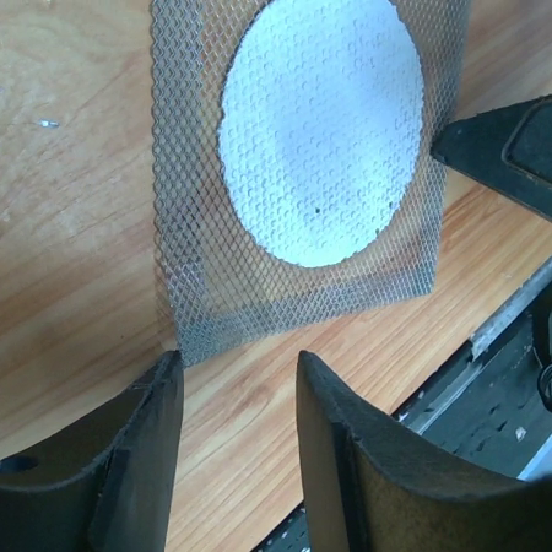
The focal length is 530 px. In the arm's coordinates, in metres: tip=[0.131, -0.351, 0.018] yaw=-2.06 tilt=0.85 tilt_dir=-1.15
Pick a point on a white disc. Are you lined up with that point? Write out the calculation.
White disc: at (325, 82)
Where the gripper would land if lowered straight down: (212, 348)
Error right in the image ≈ 0.037 m
Error up in the image ≈ 0.077 m
Image right, in the arm's axes = (cos(yaw), sin(yaw)) = (cos(-2.06), sin(-2.06)) = (-0.470, -0.883)
Image up, in the arm's axes = (-sin(yaw), cos(yaw)) = (0.883, -0.470)
Move = error right × image right + error up × image up = 0.037 × (-0.470, -0.883) + 0.077 × (0.883, -0.470) = (0.051, -0.069) m
Target = tip + move = (0.131, -0.351) + (0.051, -0.069) = (0.182, -0.420) m
Distance to move = √(0.051² + (-0.069)²) = 0.086 m
Lined up (within 0.02 m)? 0.086 ≥ 0.02, so no
